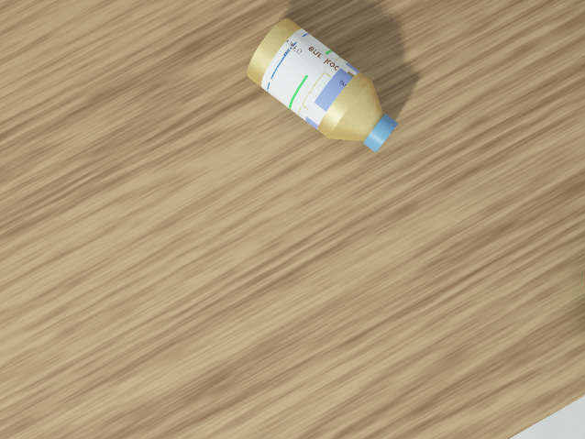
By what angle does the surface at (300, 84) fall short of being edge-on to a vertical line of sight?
59°

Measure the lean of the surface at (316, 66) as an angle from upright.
83°

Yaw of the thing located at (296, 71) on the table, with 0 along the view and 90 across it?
51°

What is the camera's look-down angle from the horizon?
85°

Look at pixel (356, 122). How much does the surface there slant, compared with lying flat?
43°

